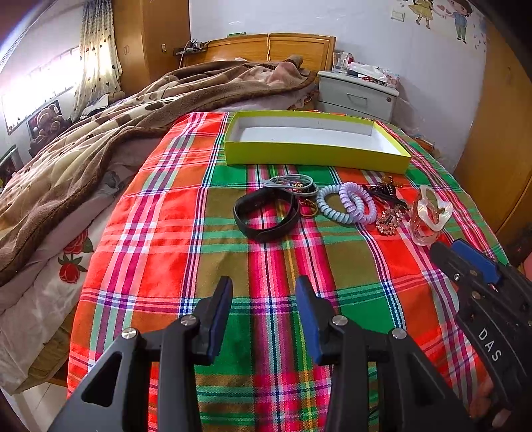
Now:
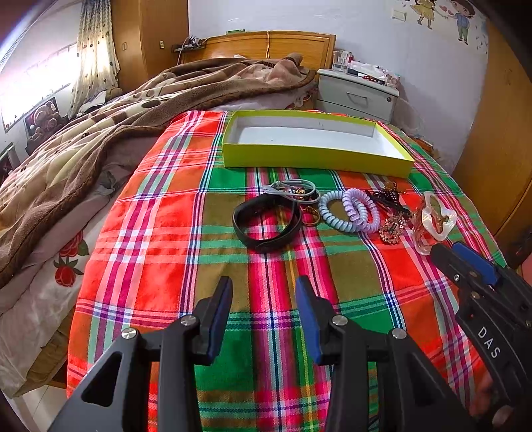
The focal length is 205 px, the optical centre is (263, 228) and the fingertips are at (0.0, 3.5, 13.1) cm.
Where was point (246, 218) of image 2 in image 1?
[246, 210]
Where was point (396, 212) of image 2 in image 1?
[393, 205]
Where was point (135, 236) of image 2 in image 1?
[140, 229]
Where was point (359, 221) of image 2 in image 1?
[355, 212]
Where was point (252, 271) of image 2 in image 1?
[252, 260]
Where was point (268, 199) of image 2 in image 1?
[267, 192]
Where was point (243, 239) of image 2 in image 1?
[244, 229]
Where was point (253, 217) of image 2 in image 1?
[253, 209]
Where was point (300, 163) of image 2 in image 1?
[299, 160]
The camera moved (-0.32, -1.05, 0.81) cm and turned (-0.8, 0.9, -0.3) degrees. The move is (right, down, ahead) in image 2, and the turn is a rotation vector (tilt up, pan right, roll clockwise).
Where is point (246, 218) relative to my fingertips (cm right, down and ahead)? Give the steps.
In image 1: (246, 210)
Lens distortion: small
Without the rotation = (246, 210) rotated by (0.8, -0.9, 0.3) degrees = (243, 207)
Parallax in y = 207 − 218 = -11 px
Pixels from centre = 207 − 228 = -21 px
Depth = (focal length × move down − pixels from centre × move ahead) ÷ parallax = (205 × (-1.05) − (-21) × 0.81) ÷ (-11) = (-215.25 − (-17.01)) ÷ (-11) = -198.24 ÷ (-11) = 18.0 cm
Right of the camera = (x − centre x) × depth ÷ focal length = (246 − 263) × 18.0 ÷ 205 = -1.5 cm
Down from the camera = (y − centre y) × depth ÷ focal length = (218 − 228) × 18.0 ÷ 205 = -0.9 cm
From the fingertips = (right, down, depth) − fingertips = (-1.5, -0.9, 18.0) − (0.0, 3.5, 13.1) = (-1.5, -4.4, 4.9) cm
Would the fingertips close on that exact spot? no
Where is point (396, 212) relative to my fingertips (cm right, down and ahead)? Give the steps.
In image 1: (393, 205)
Lens distortion: too large to triangulate
Depth by eye ≈ 19.7 cm
Right of the camera ≈ 15.2 cm
Down from the camera ≈ -1.9 cm
From the fingertips = (right, down, depth) − fingertips = (15.2, -1.9, 19.7) − (0.0, 3.5, 13.1) = (15.2, -5.4, 6.6) cm
Would the fingertips close on that exact spot? no
